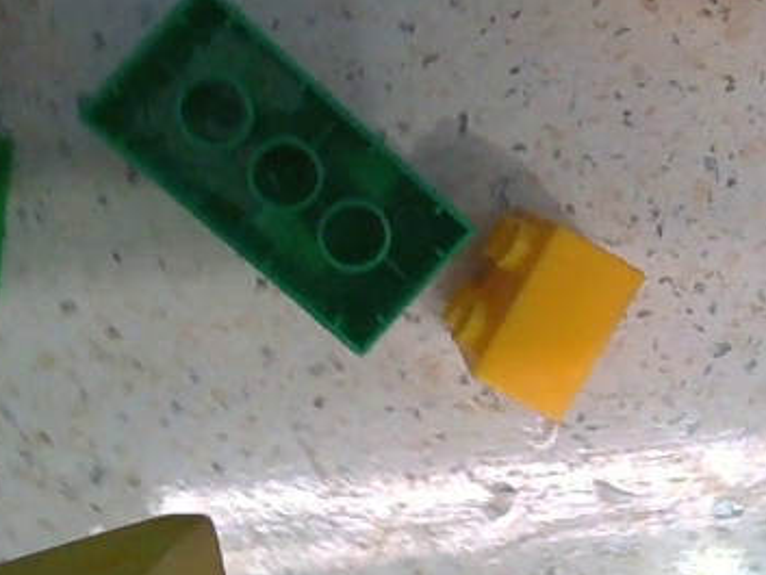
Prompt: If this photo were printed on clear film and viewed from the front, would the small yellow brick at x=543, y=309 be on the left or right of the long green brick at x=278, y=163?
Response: right

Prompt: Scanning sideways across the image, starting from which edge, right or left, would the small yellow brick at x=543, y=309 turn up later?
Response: left

